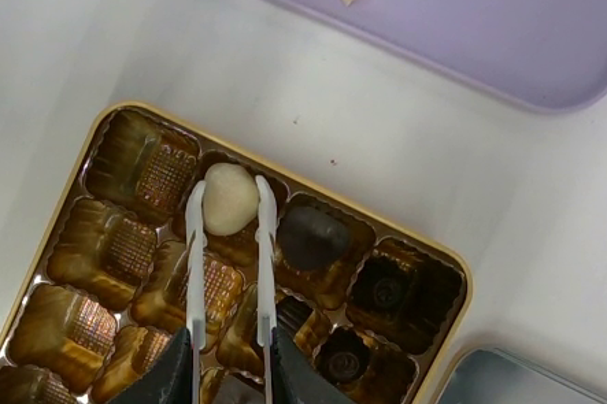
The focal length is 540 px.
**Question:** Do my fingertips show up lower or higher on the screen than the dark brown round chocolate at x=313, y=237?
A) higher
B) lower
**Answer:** B)

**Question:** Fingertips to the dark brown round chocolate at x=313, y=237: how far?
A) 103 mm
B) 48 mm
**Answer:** A)

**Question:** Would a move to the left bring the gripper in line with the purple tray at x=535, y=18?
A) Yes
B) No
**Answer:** B)

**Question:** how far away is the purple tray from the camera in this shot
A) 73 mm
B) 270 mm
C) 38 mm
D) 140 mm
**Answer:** B)

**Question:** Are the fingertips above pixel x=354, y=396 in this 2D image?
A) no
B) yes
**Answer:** B)

